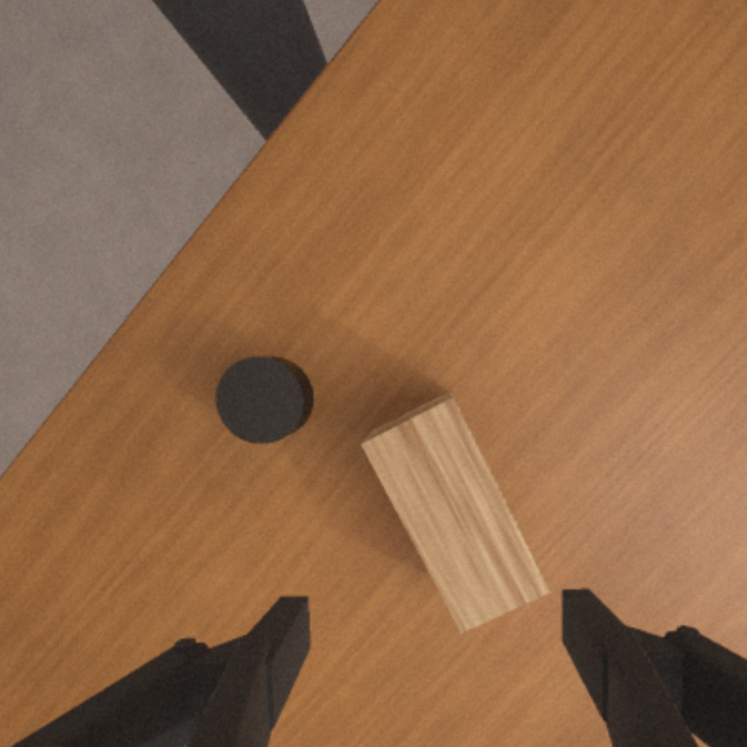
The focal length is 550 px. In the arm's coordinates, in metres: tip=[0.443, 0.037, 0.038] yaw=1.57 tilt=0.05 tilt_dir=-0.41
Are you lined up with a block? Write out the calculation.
Block: pixel (455, 512)
Where the gripper would land: (437, 530)
Offset right in the picture ≈ 0.008 m
Offset up in the picture ≈ 0.008 m
Picture right, in the arm's axes = (cos(yaw), sin(yaw)) = (cos(1.57), sin(1.57)) = (0.001, 1.000)
Picture up, in the arm's axes = (-sin(yaw), cos(yaw)) = (-1.000, 0.001)
Move = offset right × picture right + offset up × picture up = 0.008 × (0.001, 1.000) + 0.008 × (-1.000, 0.001) = (-0.008, 0.008) m
Target = tip + move = (0.443, 0.037) + (-0.008, 0.008) = (0.435, 0.045) m
Distance to move = √((-0.008)² + 0.008²) = 0.011 m
Lined up (within 0.02 m)? 0.011 < 0.02, so yes
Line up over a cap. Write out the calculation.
Cap: pixel (265, 400)
Where the gripper would land: (437, 530)
Offset right in the picture ≈ -0.079 m
Offset up in the picture ≈ 0.056 m
Picture right, in the arm's axes = (cos(yaw), sin(yaw)) = (cos(1.57), sin(1.57)) = (0.001, 1.000)
Picture up, in the arm's axes = (-sin(yaw), cos(yaw)) = (-1.000, 0.001)
Move = offset right × picture right + offset up × picture up = -0.079 × (0.001, 1.000) + 0.056 × (-1.000, 0.001) = (-0.056, -0.079) m
Target = tip + move = (0.443, 0.037) + (-0.056, -0.079) = (0.387, -0.042) m
Distance to move = √((-0.056)² + (-0.079)²) = 0.097 m
Lined up before the move (within 0.02 m)? 0.097 ≥ 0.02, so no
